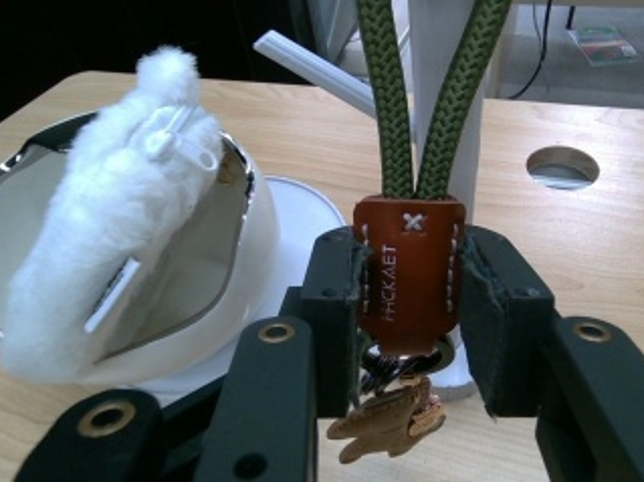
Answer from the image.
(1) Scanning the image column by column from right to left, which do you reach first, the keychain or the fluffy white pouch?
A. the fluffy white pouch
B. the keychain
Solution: B.
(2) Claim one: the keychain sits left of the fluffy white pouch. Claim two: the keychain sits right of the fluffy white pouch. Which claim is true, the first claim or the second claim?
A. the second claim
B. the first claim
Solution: A.
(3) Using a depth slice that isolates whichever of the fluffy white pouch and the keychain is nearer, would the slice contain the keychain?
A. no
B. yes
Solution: B.
